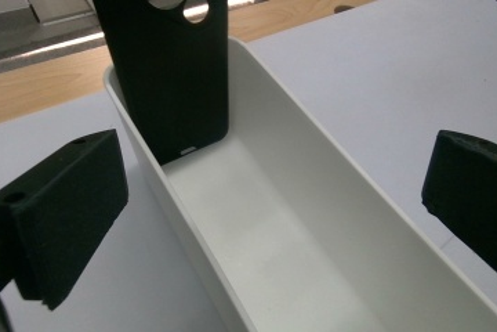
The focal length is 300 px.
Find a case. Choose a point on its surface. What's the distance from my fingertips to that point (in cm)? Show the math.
Where the fingertips would meet: pixel (268, 153), depth: about 10.8 cm
Case: pixel (166, 76), depth: about 20.2 cm
Ahead = object depth - fingertip depth = 20.2 - 10.8 = 9.4 cm
Right of the fingertips: about -6.5 cm
Down from the fingertips: about -5.6 cm
Total distance = sqrt(ahead^2 + right^2 + down^2) = sqrt(9.4^2 + (-6.5)^2 + (-5.6)^2) = 12.7 cm
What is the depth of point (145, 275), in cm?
20.4
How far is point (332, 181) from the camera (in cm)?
18.4
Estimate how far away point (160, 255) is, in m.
0.213
